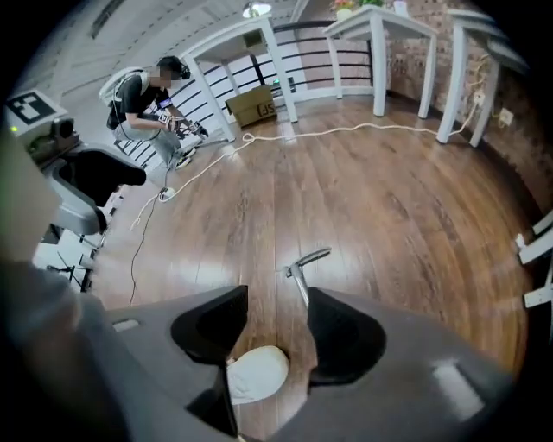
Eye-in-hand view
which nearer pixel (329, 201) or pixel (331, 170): pixel (329, 201)
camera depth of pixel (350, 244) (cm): 29.5
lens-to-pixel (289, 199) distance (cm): 42.3
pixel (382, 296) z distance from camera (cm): 21.3
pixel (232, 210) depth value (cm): 47.4
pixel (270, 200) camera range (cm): 44.5
